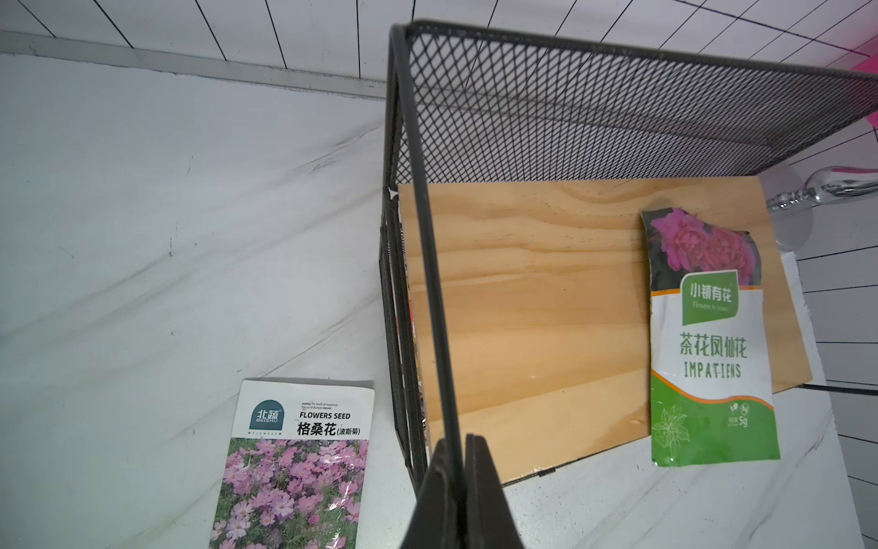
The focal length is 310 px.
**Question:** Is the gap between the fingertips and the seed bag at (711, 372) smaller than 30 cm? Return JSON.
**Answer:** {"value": true}

